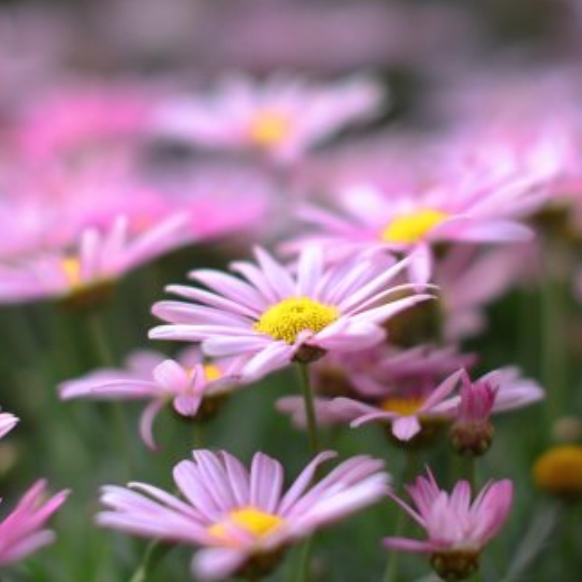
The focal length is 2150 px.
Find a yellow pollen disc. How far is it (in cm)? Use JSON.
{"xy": [295, 319], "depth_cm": 35.1}
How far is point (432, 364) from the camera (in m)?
0.368
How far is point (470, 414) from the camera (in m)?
0.352
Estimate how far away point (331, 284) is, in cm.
36.4
